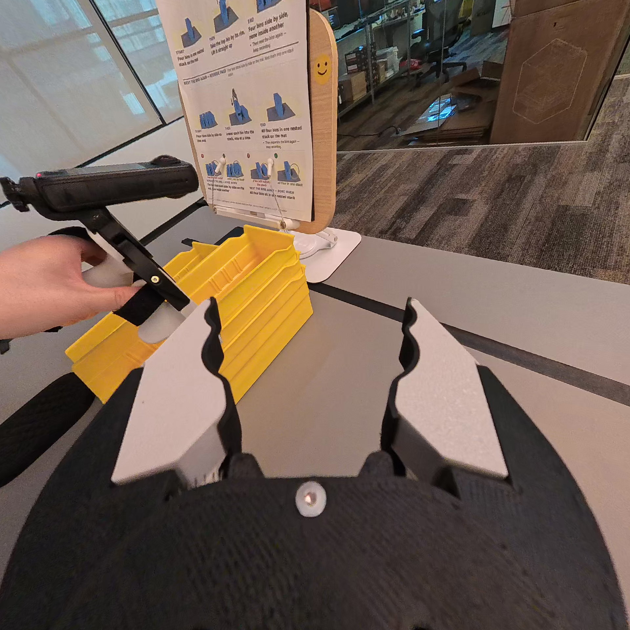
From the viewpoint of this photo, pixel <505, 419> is 7 cm away.
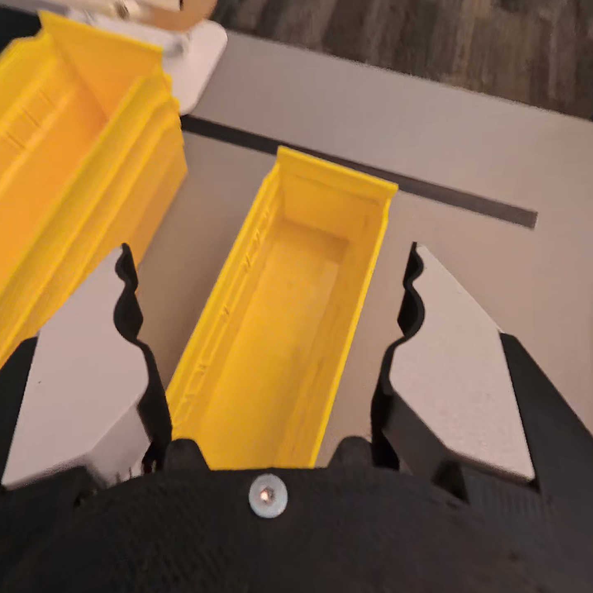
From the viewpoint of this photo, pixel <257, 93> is 41 cm away.
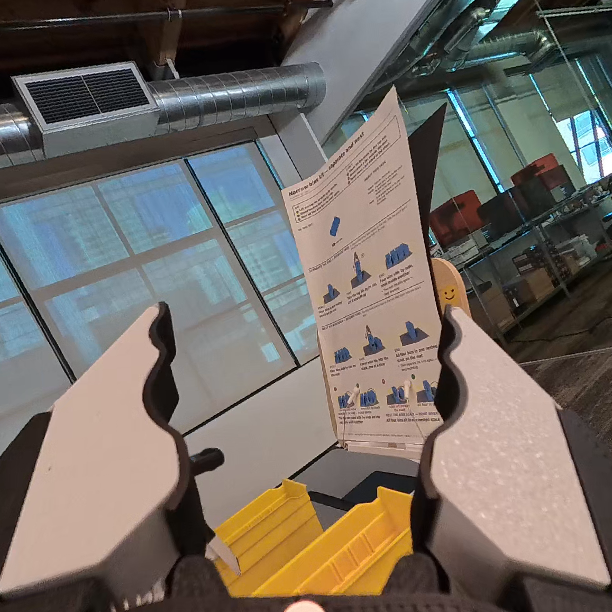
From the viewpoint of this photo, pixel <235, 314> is 356 cm away.
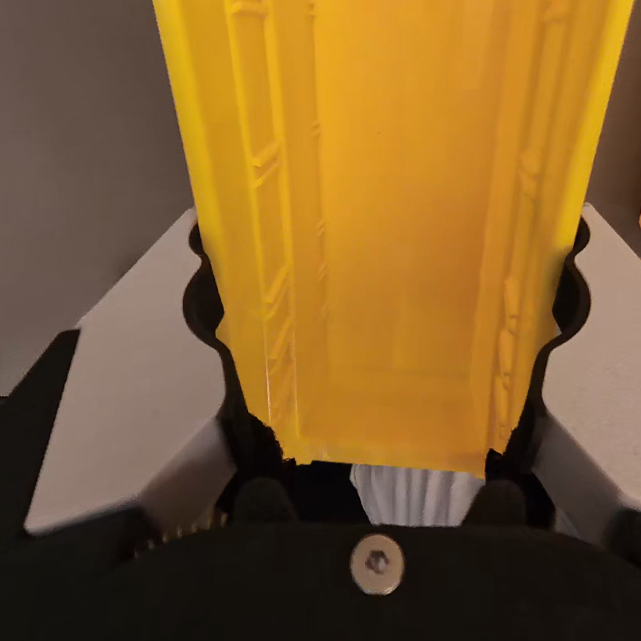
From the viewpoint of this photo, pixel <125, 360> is 9 cm away.
